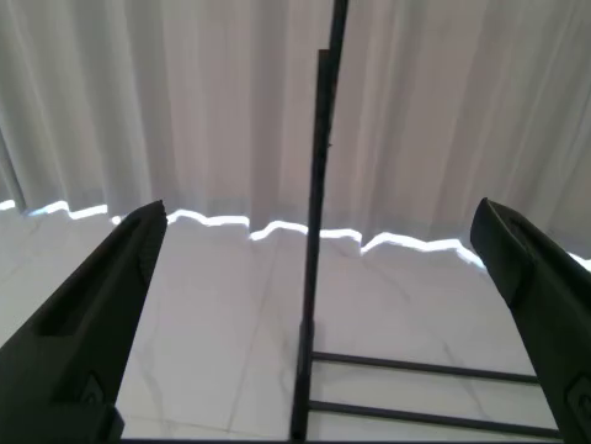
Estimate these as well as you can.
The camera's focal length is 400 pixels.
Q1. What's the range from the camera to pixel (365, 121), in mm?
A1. Looks like 1272 mm.

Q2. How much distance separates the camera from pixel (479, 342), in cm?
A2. Its depth is about 110.3 cm.

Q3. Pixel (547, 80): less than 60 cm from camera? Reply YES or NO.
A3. NO

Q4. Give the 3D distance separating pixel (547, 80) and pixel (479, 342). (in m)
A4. 0.760 m or so.

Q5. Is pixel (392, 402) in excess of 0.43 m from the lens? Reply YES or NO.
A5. YES

